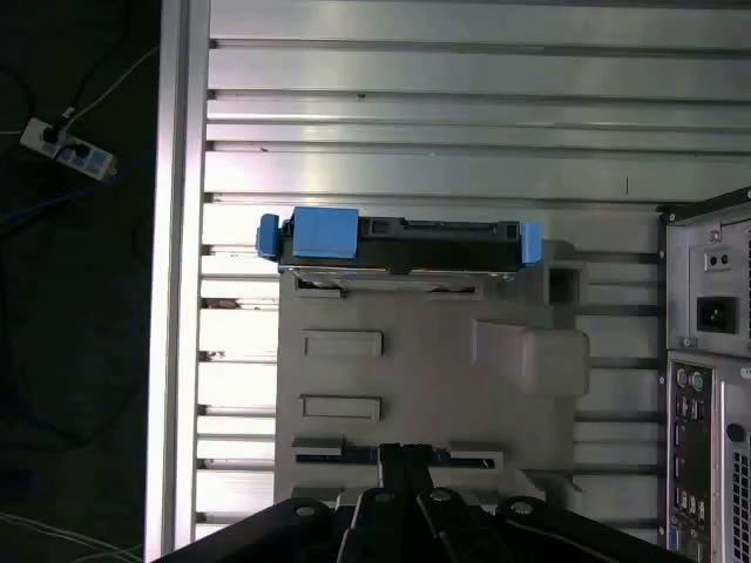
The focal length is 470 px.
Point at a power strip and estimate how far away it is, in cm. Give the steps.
Pixel: (97, 164)
Edges: (63, 164), (76, 137)
Span in the image = sqrt((76 - 63)**2 + (164 - 137)**2) = 30 px
Real span ~ 7.4 cm
Distance = focal length * real span / span in the image = 470 * 7.4 / 30 = 115.9 cm
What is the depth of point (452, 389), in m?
0.326
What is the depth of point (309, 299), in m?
0.327
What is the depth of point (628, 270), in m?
0.337
